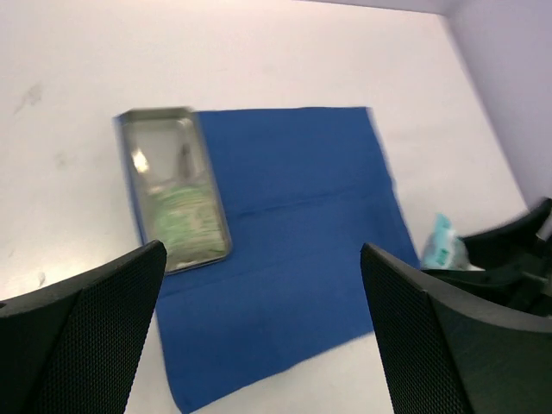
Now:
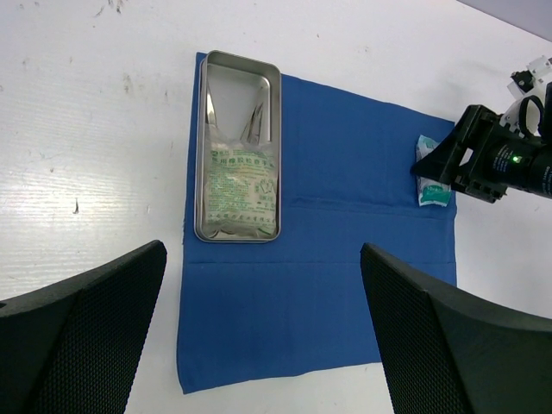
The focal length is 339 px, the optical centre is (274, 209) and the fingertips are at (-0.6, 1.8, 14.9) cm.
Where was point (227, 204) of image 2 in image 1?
[175, 237]
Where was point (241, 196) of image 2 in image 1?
[185, 225]
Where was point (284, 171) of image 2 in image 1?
[222, 193]
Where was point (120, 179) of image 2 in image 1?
[75, 244]
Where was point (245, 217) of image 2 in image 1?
[194, 243]
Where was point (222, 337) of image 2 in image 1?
[206, 355]
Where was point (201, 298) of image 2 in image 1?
[178, 326]
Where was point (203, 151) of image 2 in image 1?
[142, 198]
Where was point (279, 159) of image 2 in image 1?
[214, 185]
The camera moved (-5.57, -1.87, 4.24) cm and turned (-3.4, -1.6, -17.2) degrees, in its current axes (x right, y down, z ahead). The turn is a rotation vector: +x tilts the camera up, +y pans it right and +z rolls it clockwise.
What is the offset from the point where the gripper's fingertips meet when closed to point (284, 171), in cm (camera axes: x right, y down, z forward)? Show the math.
In image 1: (222, 193)
Lens distortion: small
Corrected for the turn = (222, 193) rotated by (3.4, 1.6, 17.2) degrees = (241, 160)
Shift in x = 241 - 284 = -43 px
Pixels from centre = 241 - 274 = -33 px
Depth = (focal length × move right - pixels from centre × move ahead) / shift = (339 × (-5.57) - (-33) × 4.24) / (-43) = (-1888.23 - (-139.92)) / (-43) = -1748.31 / (-43) = 40.7 cm
Right of the camera = (x - centre x) × depth / focal length = (284 - 274) × 40.7 / 339 = 1.2 cm
Down from the camera = (y - centre y) × depth / focal length = (171 - 209) × 40.7 / 339 = -4.6 cm
From the fingertips = (right, down, depth) - fingertips = (1.2, -4.6, 40.7) - (-0.6, 1.8, 14.9) = (1.8, -6.4, 25.8) cm
If I closed now, would that point be between the fingertips? no
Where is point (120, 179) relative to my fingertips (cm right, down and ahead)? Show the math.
In image 1: (75, 244)
Lens distortion: small, but the parallax is too slight for a reliable depth
Depth ≈ 33.1 cm
Right of the camera ≈ -15.2 cm
Down from the camera ≈ -2.9 cm
From the fingertips = (right, down, depth) - fingertips = (-15.2, -2.9, 33.1) - (-0.6, 1.8, 14.9) = (-14.6, -4.7, 18.2) cm
If I closed now, would that point be between the fingertips? no
